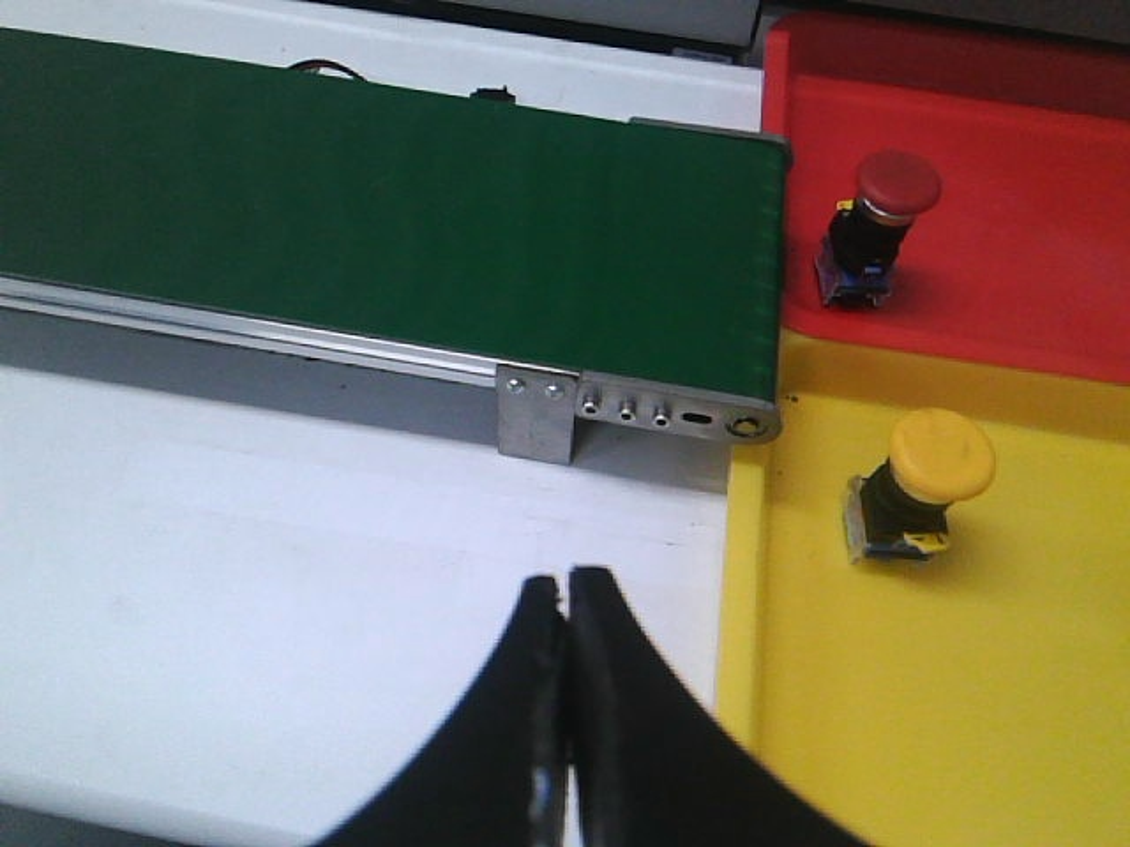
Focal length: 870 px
**Question:** Which of the metal bracket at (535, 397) or the red cap at (901, 184) has the larger y coordinate if y increases upward in the image?
**Answer:** the red cap

**Question:** Drawing a vertical line through the metal bracket, how many of the red cap at (901, 184) and the metal bracket lie strictly to its left in the picture: one or none?
**Answer:** none

**Question:** Is this statement false or true: the red cap at (901, 184) is not to the left of the metal bracket?
**Answer:** true

